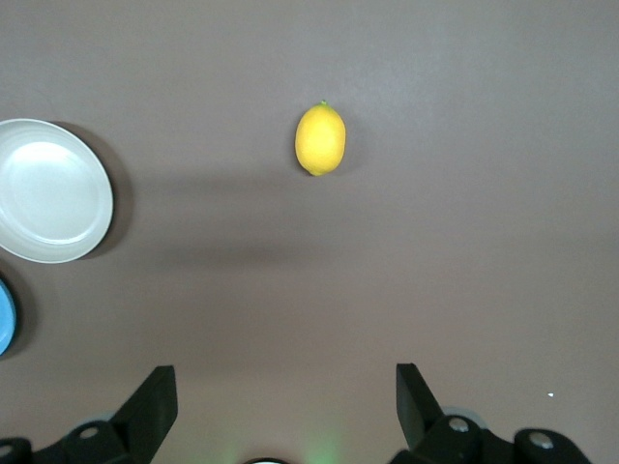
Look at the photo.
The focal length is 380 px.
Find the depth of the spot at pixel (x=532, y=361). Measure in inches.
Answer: The camera is 23 inches from the spot at pixel (x=532, y=361).
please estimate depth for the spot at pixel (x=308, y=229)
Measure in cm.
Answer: It's roughly 54 centimeters from the lens.
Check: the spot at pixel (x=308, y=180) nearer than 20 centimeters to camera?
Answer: no
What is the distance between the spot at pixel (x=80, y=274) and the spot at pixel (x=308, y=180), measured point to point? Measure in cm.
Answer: ~37 centimeters
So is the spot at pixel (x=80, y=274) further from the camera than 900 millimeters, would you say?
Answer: no
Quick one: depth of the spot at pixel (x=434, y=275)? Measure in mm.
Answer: Depth: 559 millimeters.
